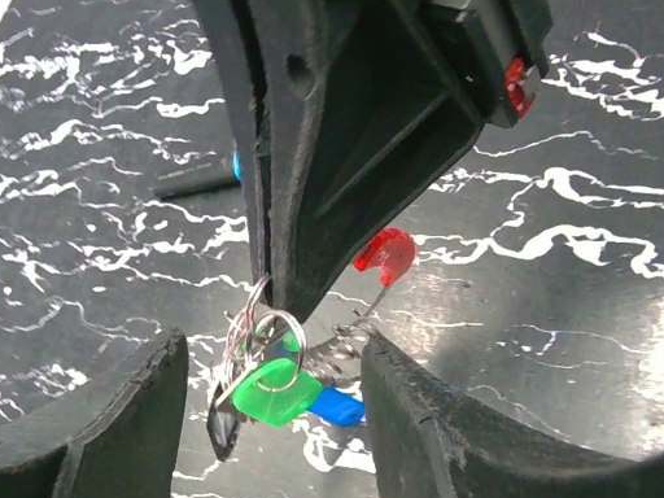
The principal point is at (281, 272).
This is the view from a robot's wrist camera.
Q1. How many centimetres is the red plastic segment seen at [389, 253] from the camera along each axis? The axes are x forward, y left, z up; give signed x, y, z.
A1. [22.2, -4.3, 0.8]

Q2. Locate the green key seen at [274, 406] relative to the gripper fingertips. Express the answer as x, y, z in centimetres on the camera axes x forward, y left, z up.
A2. [1.9, 0.0, -2.3]

